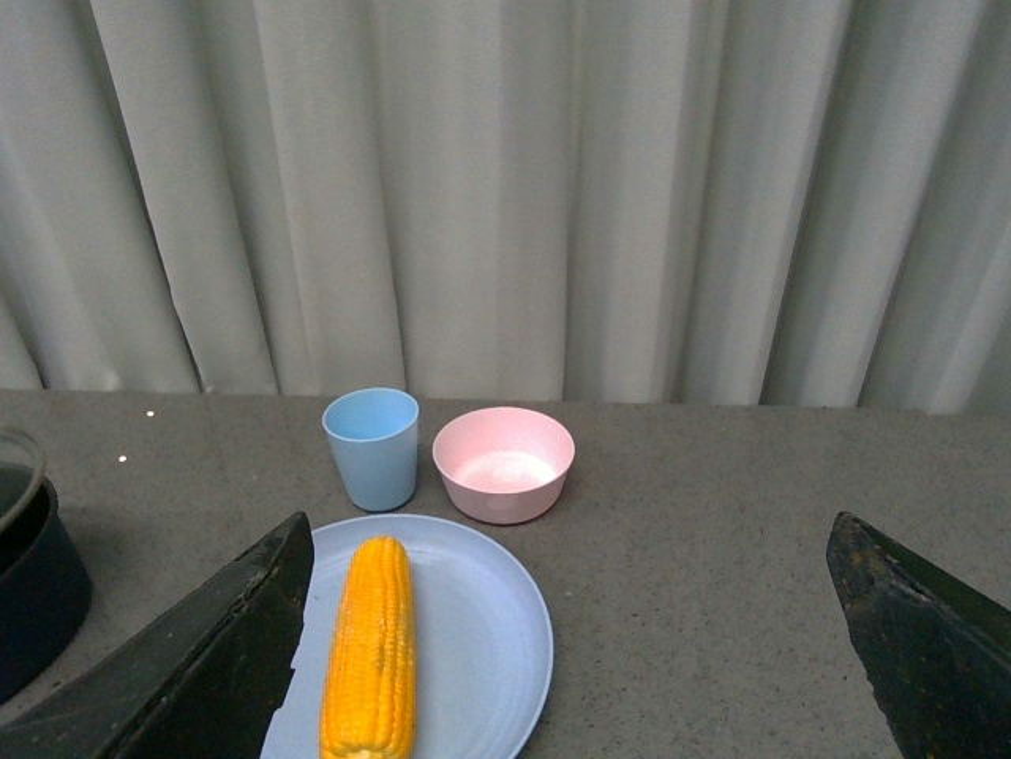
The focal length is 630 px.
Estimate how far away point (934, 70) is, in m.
0.498
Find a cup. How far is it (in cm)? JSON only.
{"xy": [372, 448], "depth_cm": 48.4}
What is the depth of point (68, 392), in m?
0.700
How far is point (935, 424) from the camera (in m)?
0.631
